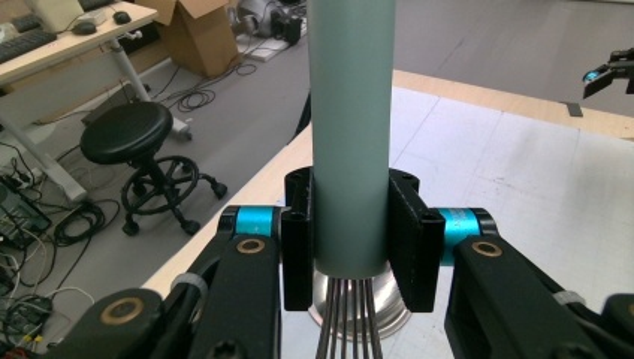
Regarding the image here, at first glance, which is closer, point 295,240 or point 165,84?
point 295,240

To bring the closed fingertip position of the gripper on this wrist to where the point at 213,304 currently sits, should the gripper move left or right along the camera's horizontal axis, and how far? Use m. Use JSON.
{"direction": "left", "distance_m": 0.027}

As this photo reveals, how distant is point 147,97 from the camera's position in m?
1.858

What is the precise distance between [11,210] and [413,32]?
2.548m

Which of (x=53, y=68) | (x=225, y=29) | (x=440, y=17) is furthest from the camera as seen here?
(x=440, y=17)

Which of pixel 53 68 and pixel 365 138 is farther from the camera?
pixel 53 68

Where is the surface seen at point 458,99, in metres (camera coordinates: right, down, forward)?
(0.306, -0.174, 0.702)

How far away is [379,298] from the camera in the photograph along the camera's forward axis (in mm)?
404

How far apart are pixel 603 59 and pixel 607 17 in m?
0.634

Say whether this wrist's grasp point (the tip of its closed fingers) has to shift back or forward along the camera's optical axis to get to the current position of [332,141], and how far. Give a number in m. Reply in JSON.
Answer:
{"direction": "back", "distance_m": 0.027}

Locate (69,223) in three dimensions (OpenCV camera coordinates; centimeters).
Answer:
(-113.5, 20.2, 147.4)

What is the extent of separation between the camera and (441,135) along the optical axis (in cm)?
60.8

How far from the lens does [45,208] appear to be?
1556 mm

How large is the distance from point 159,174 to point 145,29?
64.50 inches

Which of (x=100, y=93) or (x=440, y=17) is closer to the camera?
(x=100, y=93)

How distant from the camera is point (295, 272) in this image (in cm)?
8.0

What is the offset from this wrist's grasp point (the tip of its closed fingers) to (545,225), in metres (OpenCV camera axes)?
(0.312, 0.057, 0.341)

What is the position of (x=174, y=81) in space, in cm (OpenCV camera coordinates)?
(-101.9, -69.9, 230.2)

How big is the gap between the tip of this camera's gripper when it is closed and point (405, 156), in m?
0.494

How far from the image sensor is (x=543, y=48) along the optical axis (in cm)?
202.6

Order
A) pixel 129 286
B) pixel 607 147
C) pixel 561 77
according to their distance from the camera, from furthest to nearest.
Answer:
pixel 561 77 > pixel 129 286 > pixel 607 147

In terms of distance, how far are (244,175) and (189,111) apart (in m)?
0.753

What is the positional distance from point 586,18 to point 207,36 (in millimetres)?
2588

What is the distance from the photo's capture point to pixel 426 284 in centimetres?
7.9

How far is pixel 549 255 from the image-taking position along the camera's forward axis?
42.4cm

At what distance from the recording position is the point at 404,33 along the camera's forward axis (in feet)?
7.852

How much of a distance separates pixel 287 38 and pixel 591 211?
7.696ft
